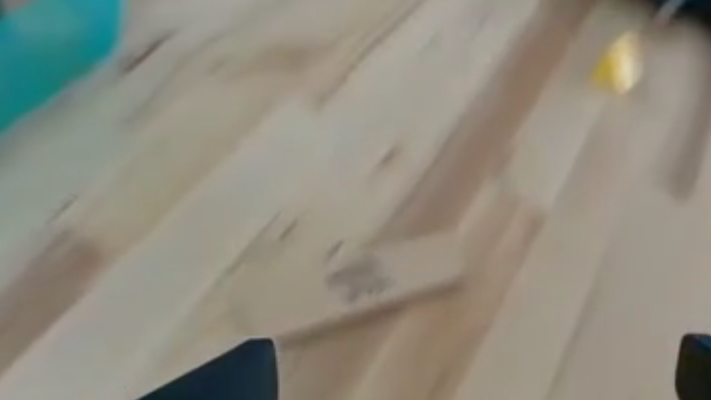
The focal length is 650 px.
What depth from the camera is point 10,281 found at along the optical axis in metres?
0.310

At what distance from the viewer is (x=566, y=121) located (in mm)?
461

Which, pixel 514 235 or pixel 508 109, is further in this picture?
pixel 508 109

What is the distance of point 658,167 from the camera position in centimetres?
45.7

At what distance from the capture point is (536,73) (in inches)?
19.08

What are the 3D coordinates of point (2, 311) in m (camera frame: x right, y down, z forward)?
(-0.157, 0.050, 0.301)

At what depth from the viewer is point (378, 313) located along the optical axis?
1.113 feet

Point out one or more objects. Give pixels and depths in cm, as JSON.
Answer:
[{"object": "flat tan bar", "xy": [362, 279], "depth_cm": 33.2}]

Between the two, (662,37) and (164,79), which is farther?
(662,37)

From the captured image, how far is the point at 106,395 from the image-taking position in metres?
0.288

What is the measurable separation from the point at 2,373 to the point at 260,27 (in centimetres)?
26.2

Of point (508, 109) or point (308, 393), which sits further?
point (508, 109)

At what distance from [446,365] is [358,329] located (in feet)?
0.163

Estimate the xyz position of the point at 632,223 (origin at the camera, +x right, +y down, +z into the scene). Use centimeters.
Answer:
(18.6, 1.5, 41.8)

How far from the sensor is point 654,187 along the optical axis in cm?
44.4

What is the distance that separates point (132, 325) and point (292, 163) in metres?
0.129

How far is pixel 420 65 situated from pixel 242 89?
0.417 feet

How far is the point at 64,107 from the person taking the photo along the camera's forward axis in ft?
1.224
